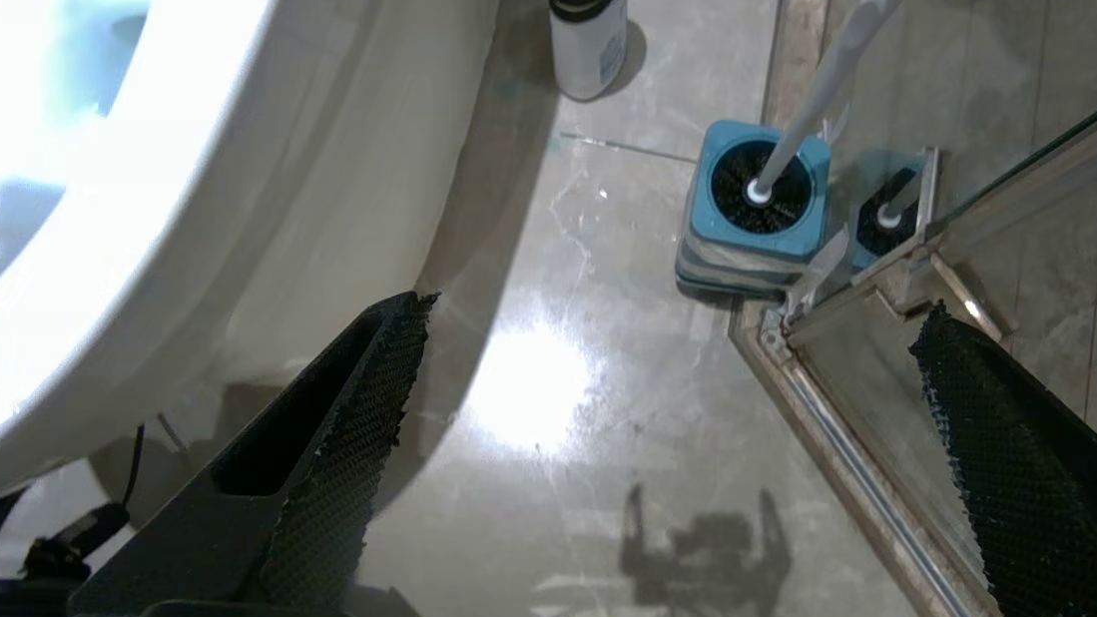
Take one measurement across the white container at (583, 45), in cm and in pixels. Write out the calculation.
Physical size ≈ 7.2 cm
Opposite edges: (553, 45), (625, 45)
Size in pixels = 625 − 553 = 72 px
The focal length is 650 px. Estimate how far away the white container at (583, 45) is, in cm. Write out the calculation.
Depth = focal length × physical size ÷ size in pixels = 650 × 7.2 ÷ 72 = 65.0 cm
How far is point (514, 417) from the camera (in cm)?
63.0
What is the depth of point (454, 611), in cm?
59.4
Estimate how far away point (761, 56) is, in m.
0.72
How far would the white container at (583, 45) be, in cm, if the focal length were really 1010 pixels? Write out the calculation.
Depth = focal length × physical size ÷ size in pixels = 1010 × 7.2 ÷ 72 = 101.0 cm
